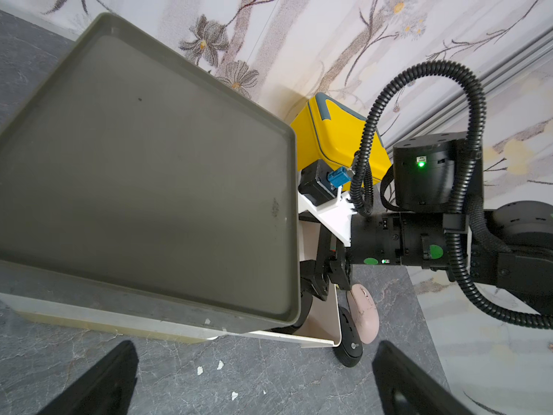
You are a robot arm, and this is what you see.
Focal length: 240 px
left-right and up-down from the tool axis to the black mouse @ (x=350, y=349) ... right by 177 millimetres, down by 314 millimetres
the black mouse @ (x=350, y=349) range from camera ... 442 millimetres
